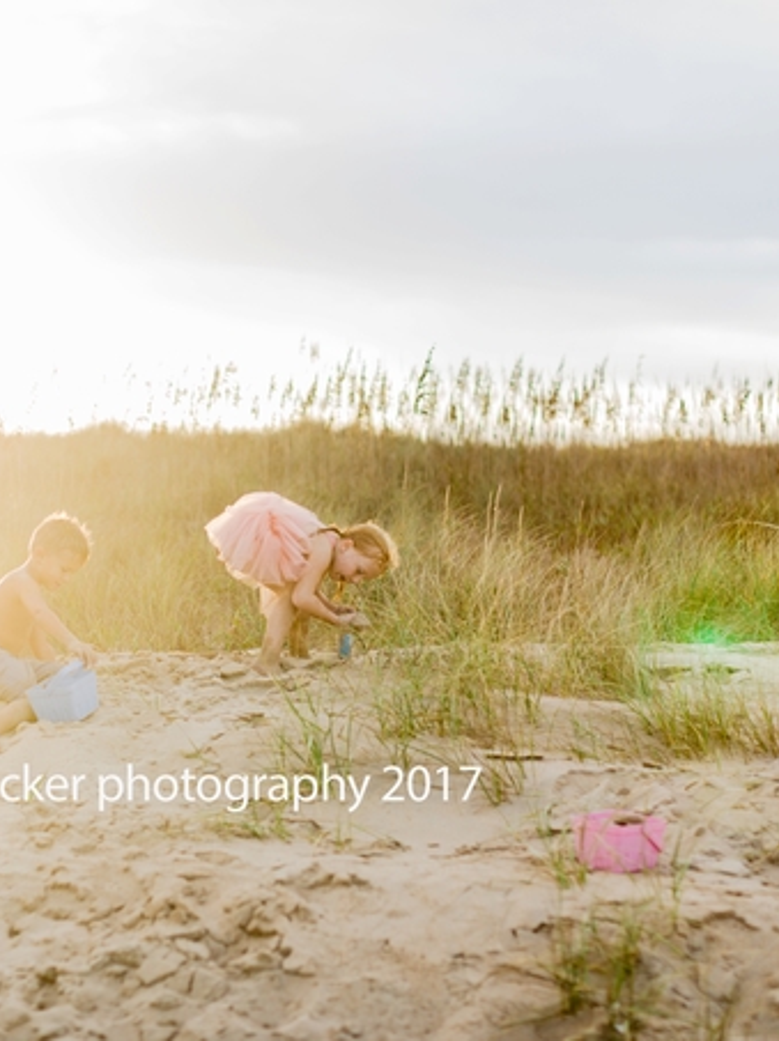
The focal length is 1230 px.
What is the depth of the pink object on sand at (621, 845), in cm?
315.0
